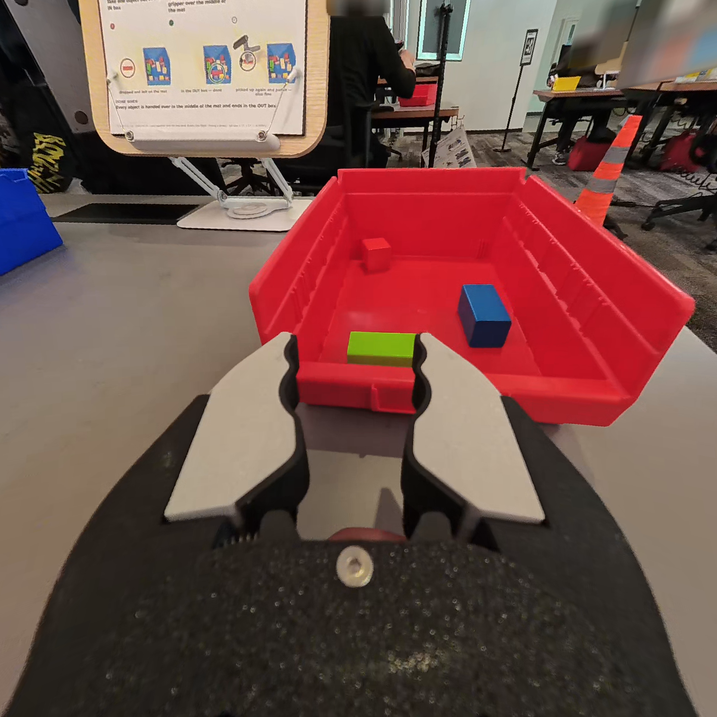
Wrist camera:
Question: Compute the depth of point [596, 187] in camera coordinates. A rough figure will do. Reply in plain English.
Answer: Estimated at 144cm.

Question: Looking at this photo, is point [37, 297] or point [176, 222] farther from where the picture was taken? Reply in plain English.
Answer: Point [176, 222] lies farther out.

Question: What's the distance to point [483, 15] from the camera position? A rough figure will do. Reply in plain English.
Answer: Somewhere near 408cm.

Question: Is point [266, 414] more distant from the camera than 5cm?
Answer: Yes.

